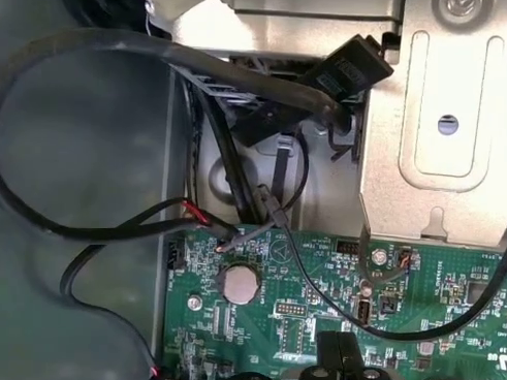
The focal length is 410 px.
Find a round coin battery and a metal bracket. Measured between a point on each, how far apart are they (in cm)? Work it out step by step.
Round coin battery: at (241, 284), depth: about 21.3 cm
Metal bracket: at (445, 135), depth: about 12.3 cm
Gap in the image plane: about 9.5 cm
Depth gap = 21.3 - 12.3 = 9.0 cm
Distance = sqrt(gap in the image plane^2 + depth gap^2) = sqrt(9.5^2 + 9.0^2) = 13.1 cm
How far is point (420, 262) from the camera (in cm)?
20.9
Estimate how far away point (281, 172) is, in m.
0.228
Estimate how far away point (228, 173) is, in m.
0.217
